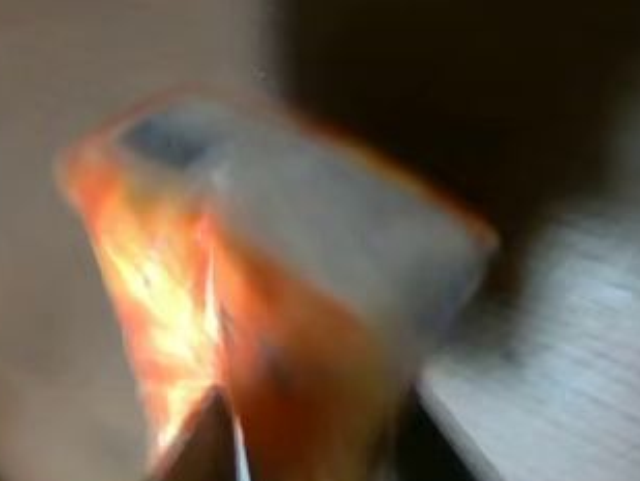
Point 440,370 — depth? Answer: About 13.1 cm.
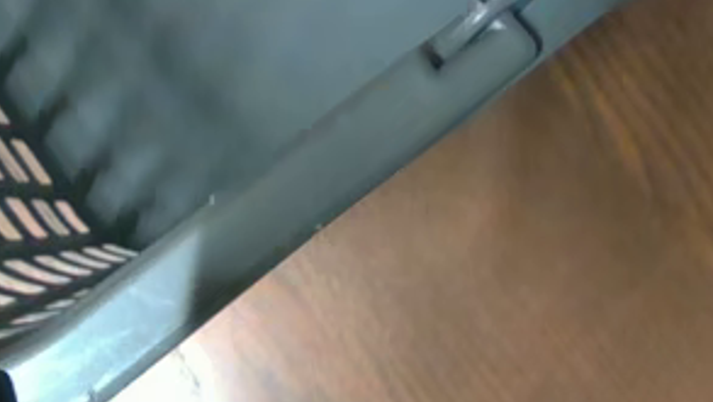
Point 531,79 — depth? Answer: About 42.7 cm.
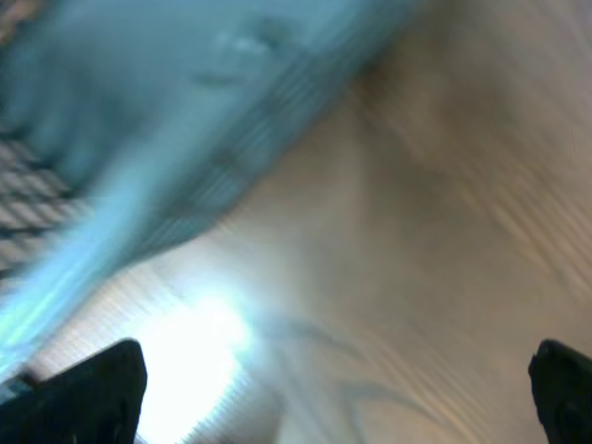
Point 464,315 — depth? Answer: About 38.0 cm.
